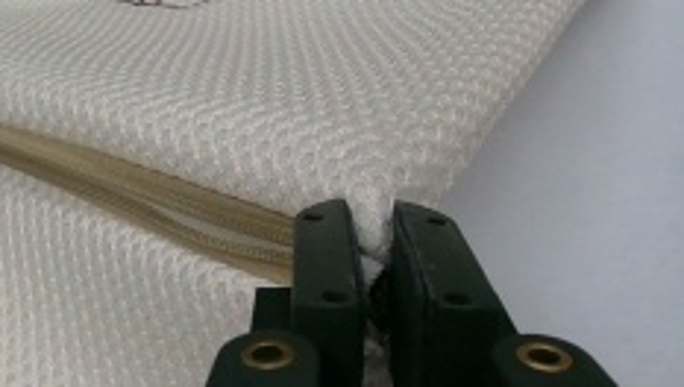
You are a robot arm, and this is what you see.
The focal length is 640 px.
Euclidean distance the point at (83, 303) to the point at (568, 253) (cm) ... 12
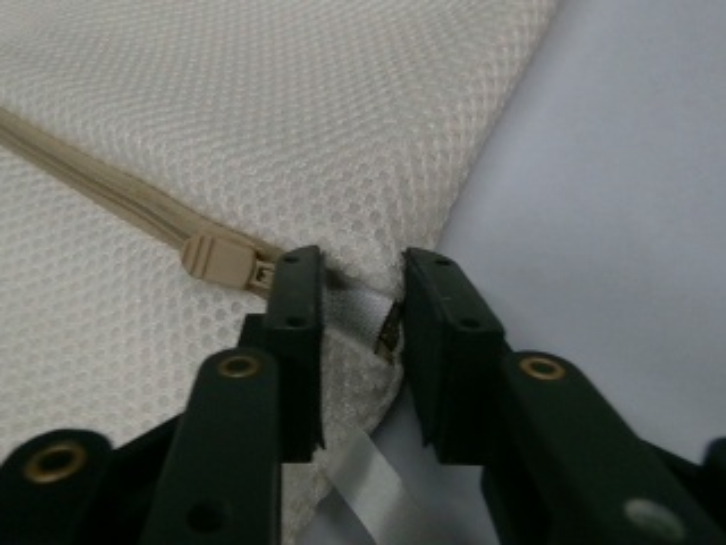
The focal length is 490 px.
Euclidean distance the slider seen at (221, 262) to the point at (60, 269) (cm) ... 5
